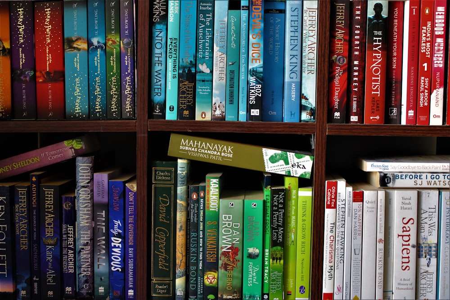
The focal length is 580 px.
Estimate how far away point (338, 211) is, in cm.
90.7
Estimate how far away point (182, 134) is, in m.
0.944
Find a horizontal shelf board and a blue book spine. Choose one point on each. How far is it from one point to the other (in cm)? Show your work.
Horizontal shelf board: at (231, 126), depth ≈ 90.7 cm
Blue book spine: at (233, 63), depth ≈ 90.9 cm
Gap across the image ≈ 10.0 cm
Depth gap = 90.9 - 90.7 = 0.2 cm
Distance = √(gap across the image² + depth gap²) = √(10.0² + 0.2²) = 10.0 cm
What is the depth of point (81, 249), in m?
0.934
